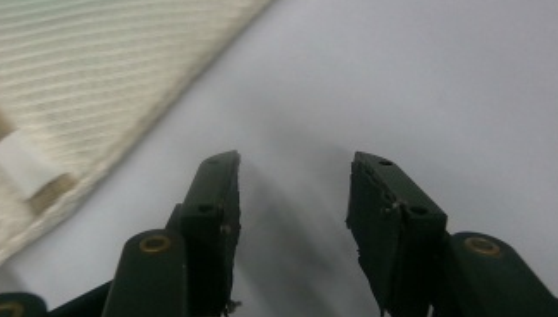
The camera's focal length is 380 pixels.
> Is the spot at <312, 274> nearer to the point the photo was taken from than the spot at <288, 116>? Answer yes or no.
Yes.
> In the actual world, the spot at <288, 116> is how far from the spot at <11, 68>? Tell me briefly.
I get 99 millimetres.
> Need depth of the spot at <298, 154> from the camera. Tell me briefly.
The spot at <298, 154> sits about 127 millimetres away.
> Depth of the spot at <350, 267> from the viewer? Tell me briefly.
That's 114 millimetres.
